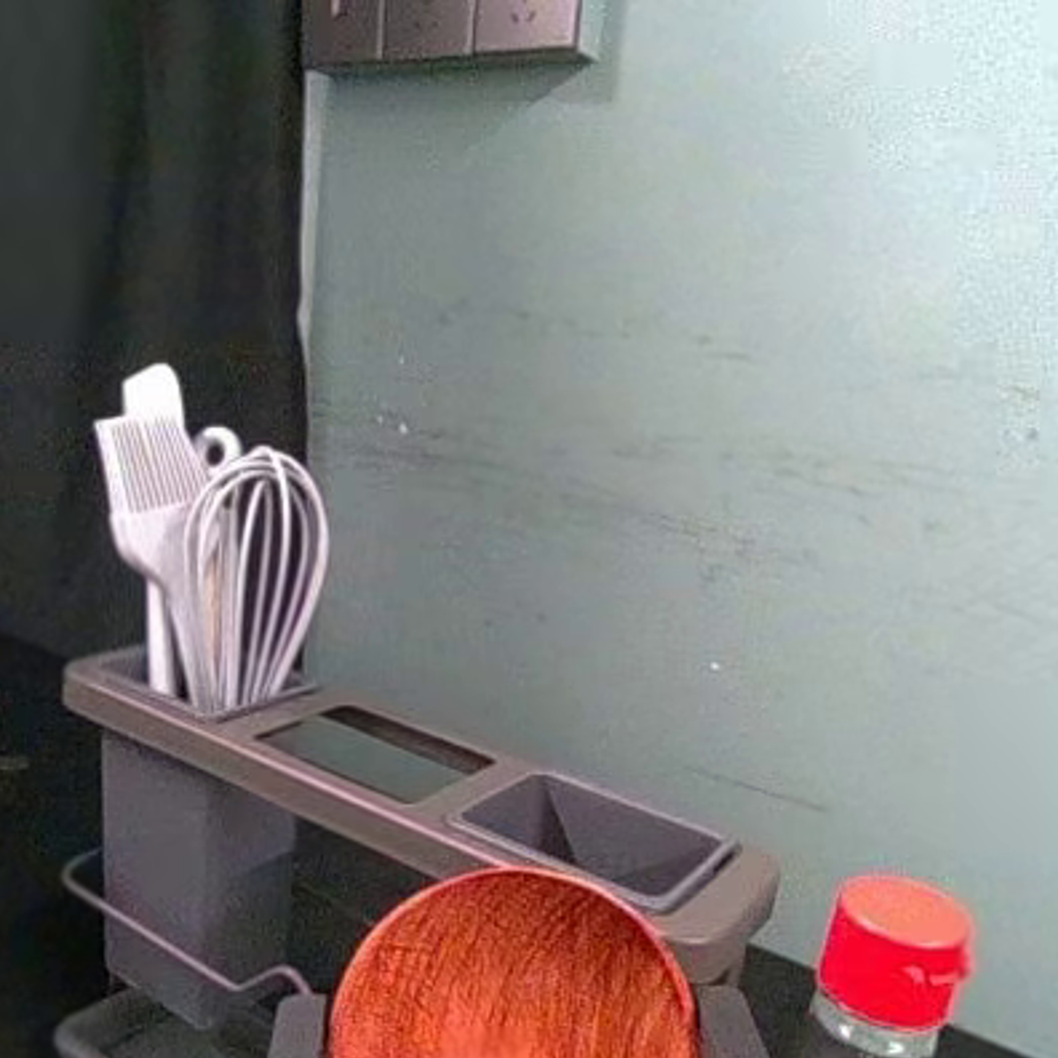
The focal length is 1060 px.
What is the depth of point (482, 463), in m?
0.902
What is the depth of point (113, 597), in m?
0.961
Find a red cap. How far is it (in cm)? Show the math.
Pixel: (896, 955)
Endpoints: (877, 1023), (918, 881)
Apparent size = sqrt((918 - 877)**2 + (1023 - 881)**2) = 148 px
Actual size ~ 3.5 cm
Depth = focal length * actual size / apparent size = 1060 * 3.5 / 148 = 25.1 cm
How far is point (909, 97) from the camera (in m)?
0.665
